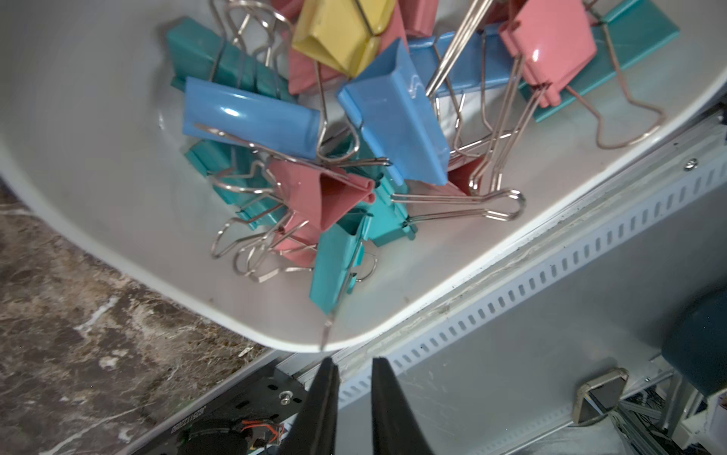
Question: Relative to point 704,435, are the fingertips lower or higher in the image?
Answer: Higher.

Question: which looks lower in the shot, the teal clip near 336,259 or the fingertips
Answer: The fingertips.

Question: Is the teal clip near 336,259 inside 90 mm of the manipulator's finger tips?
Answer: Yep.

